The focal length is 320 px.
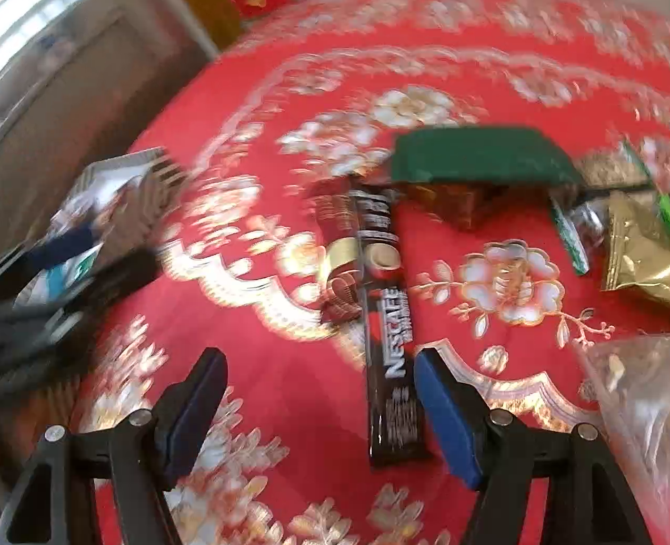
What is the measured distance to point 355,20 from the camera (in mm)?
334

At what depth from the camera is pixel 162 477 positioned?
0.185 ft

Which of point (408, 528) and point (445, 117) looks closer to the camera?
point (408, 528)

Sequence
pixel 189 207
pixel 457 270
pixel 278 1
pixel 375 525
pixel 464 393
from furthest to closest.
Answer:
pixel 278 1 → pixel 189 207 → pixel 457 270 → pixel 375 525 → pixel 464 393

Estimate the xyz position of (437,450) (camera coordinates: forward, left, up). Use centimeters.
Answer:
(11.5, -4.3, -7.4)

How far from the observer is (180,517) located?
131 mm

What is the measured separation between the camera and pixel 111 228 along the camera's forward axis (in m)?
0.22

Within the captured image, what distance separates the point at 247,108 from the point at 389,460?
12.94 inches

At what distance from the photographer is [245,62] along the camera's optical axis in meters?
0.38

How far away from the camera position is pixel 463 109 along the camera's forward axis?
196 millimetres

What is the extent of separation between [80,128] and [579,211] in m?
0.74

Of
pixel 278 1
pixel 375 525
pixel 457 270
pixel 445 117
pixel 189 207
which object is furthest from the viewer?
pixel 278 1

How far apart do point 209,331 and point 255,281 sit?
0.138 feet

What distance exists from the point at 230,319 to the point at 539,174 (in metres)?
0.18

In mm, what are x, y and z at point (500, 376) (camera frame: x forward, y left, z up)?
(120, -71, -44)

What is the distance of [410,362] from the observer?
13.0cm

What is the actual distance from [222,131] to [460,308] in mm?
278

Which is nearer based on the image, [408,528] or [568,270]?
[408,528]

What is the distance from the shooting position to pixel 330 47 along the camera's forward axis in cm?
30.9

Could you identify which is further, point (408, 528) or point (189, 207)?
point (189, 207)

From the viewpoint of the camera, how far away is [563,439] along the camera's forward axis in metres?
0.06

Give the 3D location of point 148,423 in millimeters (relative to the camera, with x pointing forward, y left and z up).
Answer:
(67, 48, -39)

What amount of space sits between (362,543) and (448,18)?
17.98 inches
